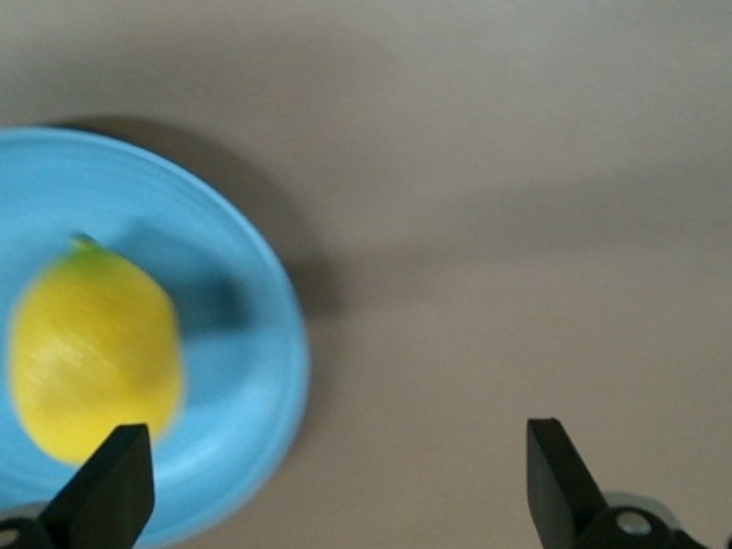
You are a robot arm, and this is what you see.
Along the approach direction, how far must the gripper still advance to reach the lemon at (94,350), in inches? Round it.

around 3 inches

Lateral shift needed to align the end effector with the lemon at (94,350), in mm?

94 millimeters left

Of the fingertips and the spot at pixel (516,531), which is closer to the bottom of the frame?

the spot at pixel (516,531)

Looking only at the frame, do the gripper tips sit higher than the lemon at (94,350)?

no

